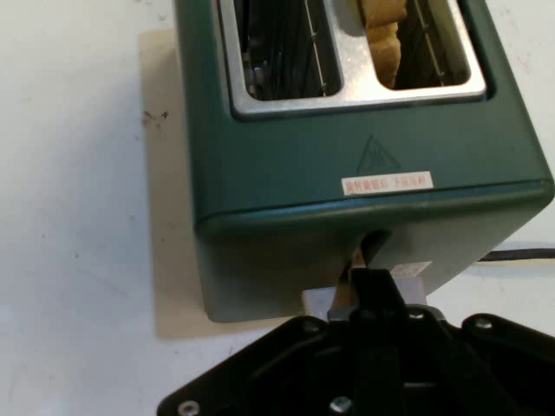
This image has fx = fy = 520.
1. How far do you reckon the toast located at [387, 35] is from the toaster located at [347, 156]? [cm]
5.5 centimetres
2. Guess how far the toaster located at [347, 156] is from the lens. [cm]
18.1 centimetres
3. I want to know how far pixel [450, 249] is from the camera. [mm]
219 millimetres
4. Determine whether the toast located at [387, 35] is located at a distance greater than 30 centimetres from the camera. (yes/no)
No
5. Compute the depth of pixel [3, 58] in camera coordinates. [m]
0.378 metres
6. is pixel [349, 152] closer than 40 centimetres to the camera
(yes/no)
Yes
